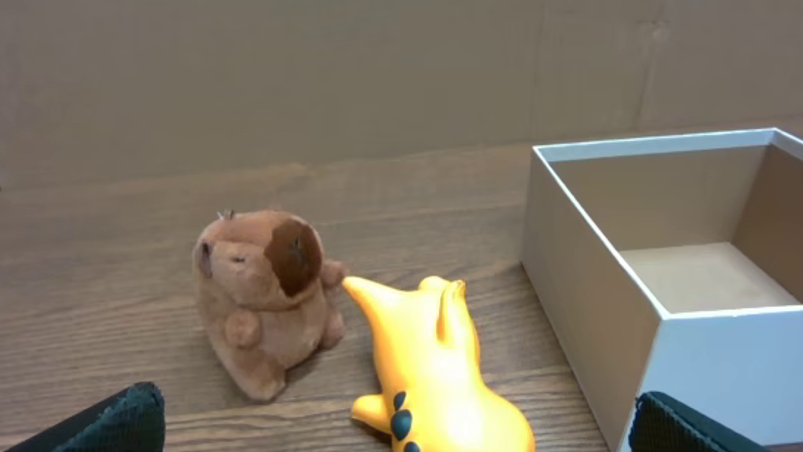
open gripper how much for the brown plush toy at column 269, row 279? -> I'd put it at 8.5 cm.
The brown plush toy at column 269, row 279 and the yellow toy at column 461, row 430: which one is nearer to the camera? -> Going with the yellow toy.
